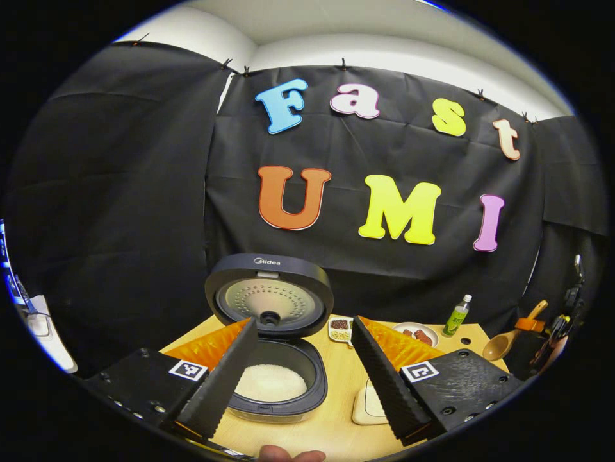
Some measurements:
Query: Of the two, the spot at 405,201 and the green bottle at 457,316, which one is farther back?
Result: The spot at 405,201 is farther.
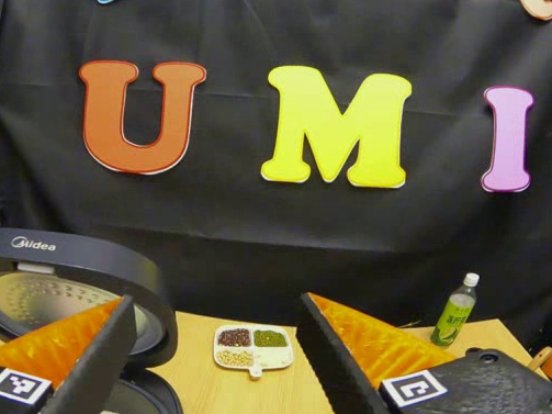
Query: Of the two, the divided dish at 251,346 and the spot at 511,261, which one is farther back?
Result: The spot at 511,261 is farther.
